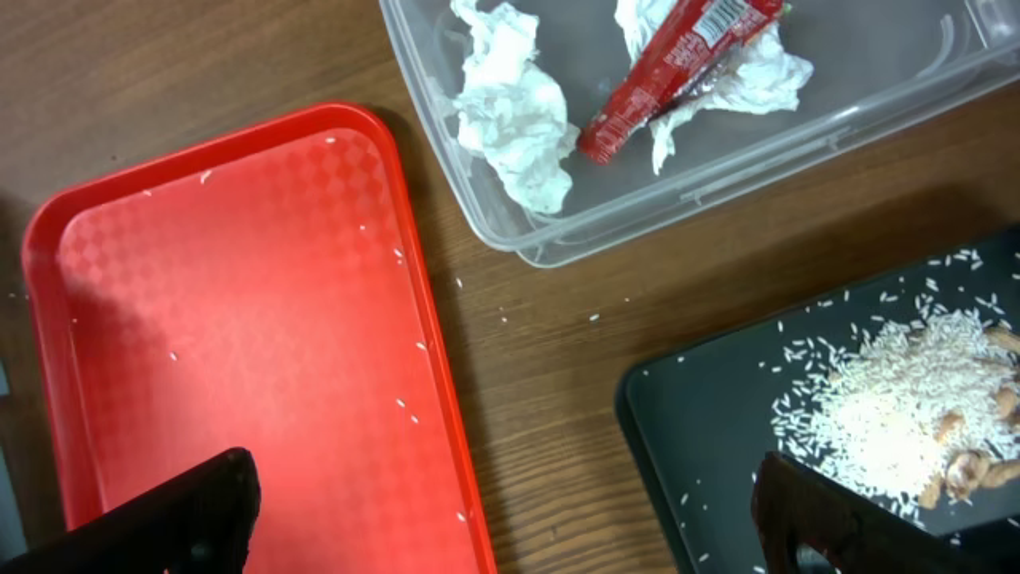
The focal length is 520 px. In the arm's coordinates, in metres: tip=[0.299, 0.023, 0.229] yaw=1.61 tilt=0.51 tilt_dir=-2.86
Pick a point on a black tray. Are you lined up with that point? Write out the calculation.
Black tray: pixel (719, 431)
Where the gripper would land: (556, 362)
Gap right in the image ~ 0.098 m
Gap up in the image ~ -0.039 m
Image right, in the arm's axes = (cos(yaw), sin(yaw)) = (cos(1.61), sin(1.61)) = (-0.039, 0.999)
Image up, in the arm's axes = (-sin(yaw), cos(yaw)) = (-0.999, -0.039)
Move = gap right * image right + gap up * image up = 0.098 * (-0.039, 0.999) + (-0.039) * (-0.999, -0.039) = (0.035, 0.099) m
New position = tip + move = (0.299, 0.023) + (0.035, 0.099) = (0.334, 0.122) m
Length of the move = sqrt(0.035**2 + 0.099**2) = 0.105 m
Lined up (within 0.02 m)? 0.105 >= 0.02, so no
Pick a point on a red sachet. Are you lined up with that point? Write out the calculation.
Red sachet: pixel (670, 64)
Where the gripper would land: (556, 362)
Gap right in the image ~ 0.066 m
Gap up in the image ~ 0.174 m
Image right, in the arm's axes = (cos(yaw), sin(yaw)) = (cos(1.61), sin(1.61)) = (-0.039, 0.999)
Image up, in the arm's axes = (-sin(yaw), cos(yaw)) = (-0.999, -0.039)
Move = gap right * image right + gap up * image up = 0.066 * (-0.039, 0.999) + 0.174 * (-0.999, -0.039) = (-0.176, 0.059) m
New position = tip + move = (0.299, 0.023) + (-0.176, 0.059) = (0.123, 0.082) m
Length of the move = sqrt((-0.176)**2 + 0.059**2) = 0.186 m
Lined up (within 0.02 m)? 0.186 >= 0.02, so no
